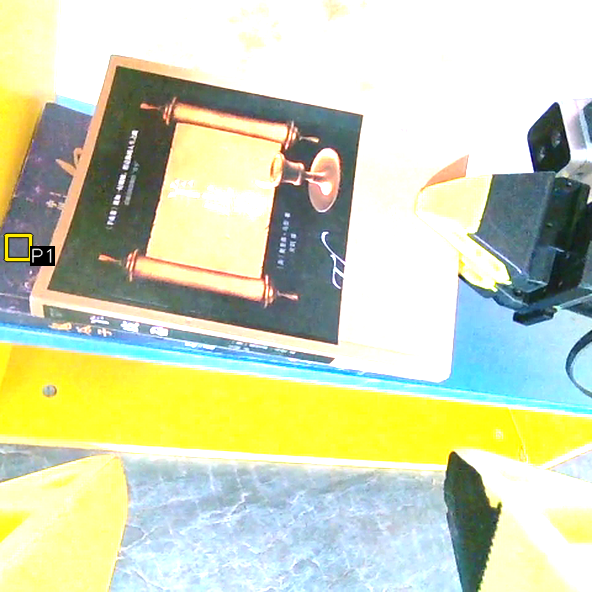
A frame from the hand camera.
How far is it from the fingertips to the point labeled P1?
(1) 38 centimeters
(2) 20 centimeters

(2) 20 centimeters

